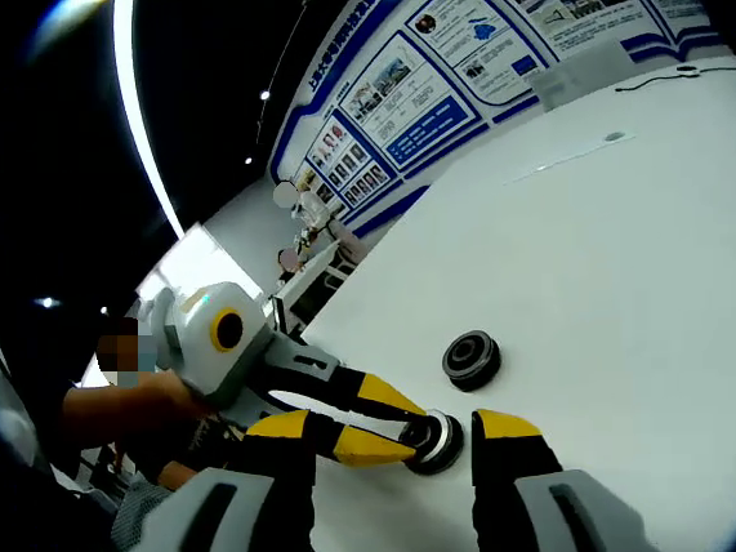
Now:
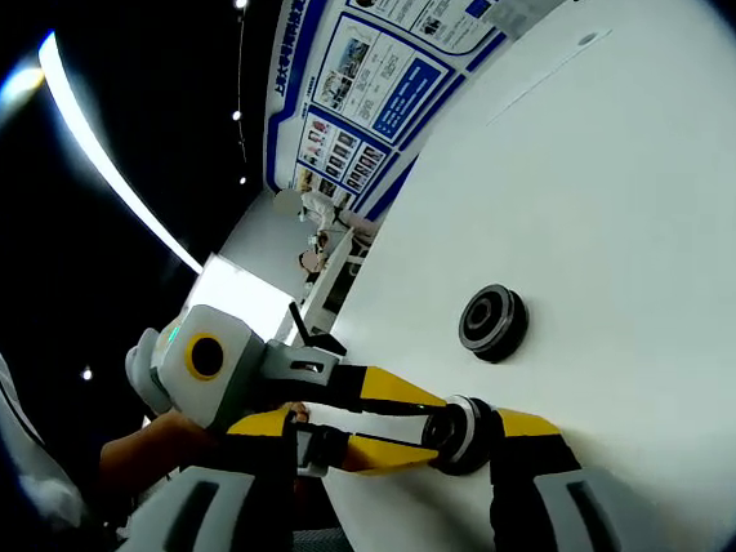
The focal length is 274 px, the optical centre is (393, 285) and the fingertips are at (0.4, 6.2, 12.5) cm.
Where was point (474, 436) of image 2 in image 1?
[445, 444]
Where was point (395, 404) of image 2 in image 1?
[385, 407]
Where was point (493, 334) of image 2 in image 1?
[471, 369]
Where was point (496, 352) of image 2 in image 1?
[470, 383]
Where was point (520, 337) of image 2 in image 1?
[492, 375]
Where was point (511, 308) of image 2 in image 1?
[489, 352]
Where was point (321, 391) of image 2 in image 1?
[320, 385]
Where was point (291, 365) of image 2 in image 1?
[295, 358]
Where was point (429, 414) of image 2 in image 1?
[408, 421]
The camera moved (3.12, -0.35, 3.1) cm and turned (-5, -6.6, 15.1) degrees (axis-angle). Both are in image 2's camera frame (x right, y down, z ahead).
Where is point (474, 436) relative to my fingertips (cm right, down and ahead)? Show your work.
Match in image 1: (445, 444)
Lens distortion: significant, but it mostly cancels in the depth
With the camera's turn undone = (445, 444) rotated by (5, 6.6, -15.1) degrees = (512, 396)
Shift in y = 396 - 436 = -40 px
Pixels from centre = 396 - 285 = 111 px
Depth = (focal length * move down - pixels from centre * move ahead) / shift = (274 * (-0.35) - 111 * 3.1) / (-40) = (-95.9 - 344.1) / (-40) = -440 / (-40) = 11.0 cm
Right of the camera: about 3.8 cm
Down from the camera: about 7.1 cm
From the fingertips = (right, down, depth) - fingertips = (3.8, 7.1, 11.0) - (0.4, 6.2, 12.5) = (3.4, 0.9, -1.5) cm
Is that point where the fingertips would close? maybe
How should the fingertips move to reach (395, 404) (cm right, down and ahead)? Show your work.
Match in image 1: (385, 407)
Lens distortion: small
With the camera's turn undone = (385, 407) rotated by (5, 6.6, -15.1) degrees = (444, 374)
Shift in x = 444 - 395 = 49 px
Pixels from centre = 444 - 393 = 51 px
Depth = (focal length * move right - pixels from centre * move ahead) / shift = (274 * 3.12 - 51 * 3.1) / 49 = (854.88 - 158.1) / 49 = 696.78 / 49 = 14.2 cm
Right of the camera: about 0.1 cm
Down from the camera: about 6.6 cm
From the fingertips = (right, down, depth) - fingertips = (0.1, 6.6, 14.2) - (0.4, 6.2, 12.5) = (-0.3, 0.4, 1.7) cm
Is that point where the fingertips would close? no
